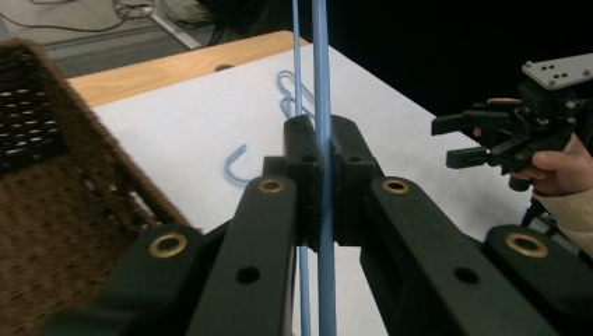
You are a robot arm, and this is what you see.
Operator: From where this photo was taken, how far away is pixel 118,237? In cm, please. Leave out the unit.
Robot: 28.0
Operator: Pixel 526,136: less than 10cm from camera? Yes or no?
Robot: no
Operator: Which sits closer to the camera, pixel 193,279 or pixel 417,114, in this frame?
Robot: pixel 193,279
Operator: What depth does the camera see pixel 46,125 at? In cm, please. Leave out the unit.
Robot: 30.9
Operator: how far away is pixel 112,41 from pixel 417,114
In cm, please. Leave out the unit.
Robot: 168.6
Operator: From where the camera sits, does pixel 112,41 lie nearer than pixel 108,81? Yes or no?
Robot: no
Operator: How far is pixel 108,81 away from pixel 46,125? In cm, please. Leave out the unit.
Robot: 16.7
